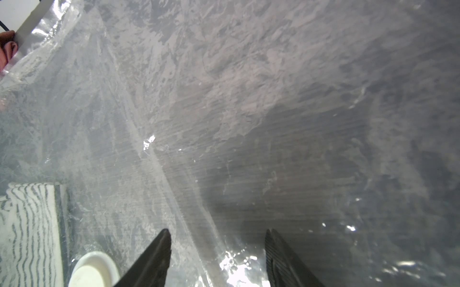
Q1. For alignment with the black-and-white striped garment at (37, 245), is a rightward move of the end effector required? Return a boolean.
A1. False

Q2. Up-down offset from the TCP line to the black-and-white striped garment, per the wrist camera?
A2. Down 12 centimeters

Q3. From the tips of the fingers, how far forward along the approach axis is the black-and-white striped garment?
A3. About 7 centimeters

